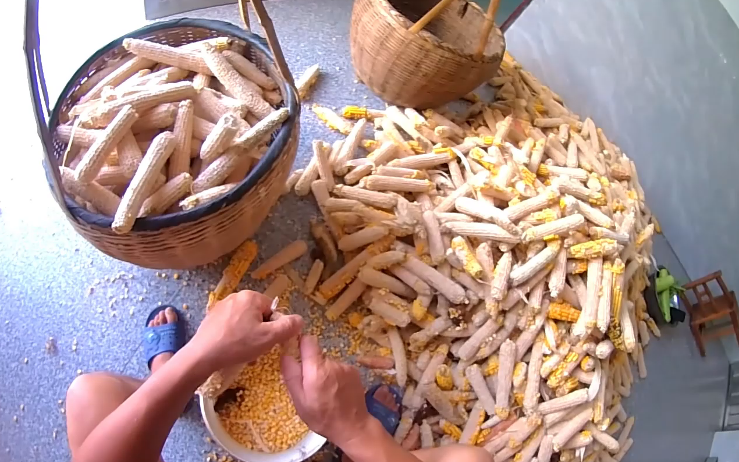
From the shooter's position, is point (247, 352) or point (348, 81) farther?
point (348, 81)

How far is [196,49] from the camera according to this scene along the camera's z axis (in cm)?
63.2

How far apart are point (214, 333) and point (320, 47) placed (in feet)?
4.183

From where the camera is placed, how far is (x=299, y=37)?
1.270 m

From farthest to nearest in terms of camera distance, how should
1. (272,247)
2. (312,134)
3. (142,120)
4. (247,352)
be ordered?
1. (312,134)
2. (272,247)
3. (142,120)
4. (247,352)

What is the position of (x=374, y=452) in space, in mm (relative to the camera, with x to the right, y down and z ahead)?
(5, 245, 345)

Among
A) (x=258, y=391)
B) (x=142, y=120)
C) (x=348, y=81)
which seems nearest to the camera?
(x=142, y=120)

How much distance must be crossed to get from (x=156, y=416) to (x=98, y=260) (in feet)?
2.324

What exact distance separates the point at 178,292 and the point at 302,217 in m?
0.391

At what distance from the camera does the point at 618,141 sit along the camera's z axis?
169.4cm

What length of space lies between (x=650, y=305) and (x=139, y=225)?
6.967 ft

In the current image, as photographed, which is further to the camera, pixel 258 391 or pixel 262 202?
pixel 258 391

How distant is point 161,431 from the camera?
277mm

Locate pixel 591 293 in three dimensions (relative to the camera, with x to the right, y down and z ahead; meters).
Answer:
(0.548, 0.139, 0.752)

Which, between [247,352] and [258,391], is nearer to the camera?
[247,352]

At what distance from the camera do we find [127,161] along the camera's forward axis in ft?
1.510

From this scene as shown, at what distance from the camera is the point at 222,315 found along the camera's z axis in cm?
34.6

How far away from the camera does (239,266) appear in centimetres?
84.4

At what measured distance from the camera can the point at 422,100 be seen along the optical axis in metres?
1.148

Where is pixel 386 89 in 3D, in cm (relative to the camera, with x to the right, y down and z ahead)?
(5.4, -47.3, 113.0)

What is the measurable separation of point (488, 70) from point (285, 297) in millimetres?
912

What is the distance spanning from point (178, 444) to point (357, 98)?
1201 mm

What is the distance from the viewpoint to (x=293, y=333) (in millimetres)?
376
